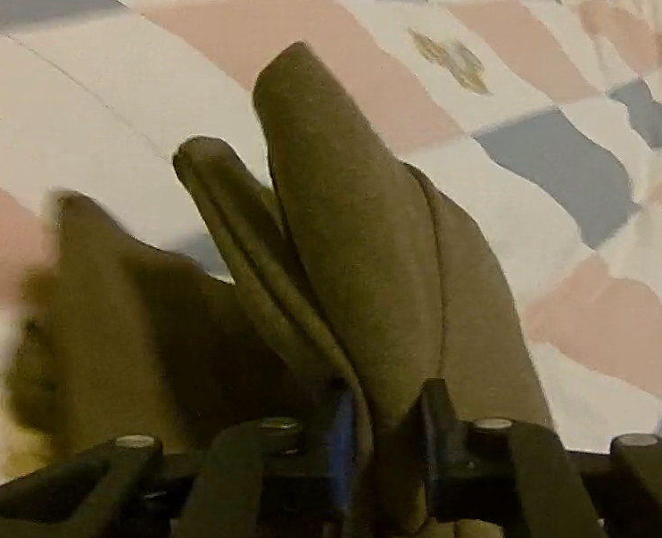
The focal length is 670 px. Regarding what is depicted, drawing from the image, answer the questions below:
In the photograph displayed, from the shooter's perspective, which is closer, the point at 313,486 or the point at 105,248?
the point at 313,486

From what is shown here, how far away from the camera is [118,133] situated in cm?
28.0

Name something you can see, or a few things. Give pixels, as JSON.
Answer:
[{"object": "brown-olive folded garment", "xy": [351, 244]}]

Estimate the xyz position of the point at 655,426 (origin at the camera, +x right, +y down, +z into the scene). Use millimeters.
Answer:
(208, 105, 391)

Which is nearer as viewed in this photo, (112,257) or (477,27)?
(112,257)

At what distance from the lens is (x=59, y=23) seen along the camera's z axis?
11.14 inches

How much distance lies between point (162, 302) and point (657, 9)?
0.864 m

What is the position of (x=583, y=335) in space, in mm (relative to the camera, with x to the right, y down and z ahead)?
(167, 45, 421)

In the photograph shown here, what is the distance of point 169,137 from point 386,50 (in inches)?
7.51

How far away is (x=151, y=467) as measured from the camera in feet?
0.301

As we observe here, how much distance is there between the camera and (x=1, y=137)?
24.7 centimetres

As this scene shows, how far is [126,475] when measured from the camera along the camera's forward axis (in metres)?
0.086

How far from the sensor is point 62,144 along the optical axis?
10.34 inches

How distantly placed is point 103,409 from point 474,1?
0.496m

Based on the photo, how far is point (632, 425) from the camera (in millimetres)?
382

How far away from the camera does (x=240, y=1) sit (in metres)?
0.356

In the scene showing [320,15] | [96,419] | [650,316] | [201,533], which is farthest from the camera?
[650,316]

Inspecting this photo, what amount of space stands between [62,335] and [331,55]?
251 mm
